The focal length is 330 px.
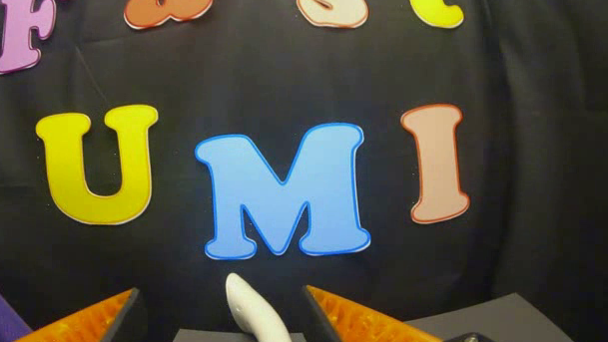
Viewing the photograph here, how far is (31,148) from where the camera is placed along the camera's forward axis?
2.013 ft

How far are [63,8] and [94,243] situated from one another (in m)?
0.731

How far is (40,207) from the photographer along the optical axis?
61.7 cm

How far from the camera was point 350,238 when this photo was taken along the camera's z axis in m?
0.692

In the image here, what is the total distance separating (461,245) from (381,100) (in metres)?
0.439

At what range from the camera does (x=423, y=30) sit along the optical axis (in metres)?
0.679

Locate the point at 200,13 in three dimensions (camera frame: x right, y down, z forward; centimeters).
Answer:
(-22.2, -42.2, 64.9)

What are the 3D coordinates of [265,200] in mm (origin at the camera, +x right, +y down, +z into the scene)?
(-79, 72, 676)

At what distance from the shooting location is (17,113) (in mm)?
601

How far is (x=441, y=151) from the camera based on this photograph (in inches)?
27.27

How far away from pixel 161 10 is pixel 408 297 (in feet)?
3.262

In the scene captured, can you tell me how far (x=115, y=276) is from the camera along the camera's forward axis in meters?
0.653

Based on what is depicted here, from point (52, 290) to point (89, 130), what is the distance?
0.509 m

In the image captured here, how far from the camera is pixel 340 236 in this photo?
0.690 m

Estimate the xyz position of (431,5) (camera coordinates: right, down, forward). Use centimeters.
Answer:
(34.9, -45.1, 67.5)

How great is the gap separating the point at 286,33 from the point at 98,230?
0.682 meters

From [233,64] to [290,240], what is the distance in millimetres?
453

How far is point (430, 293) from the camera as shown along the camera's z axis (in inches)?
28.49
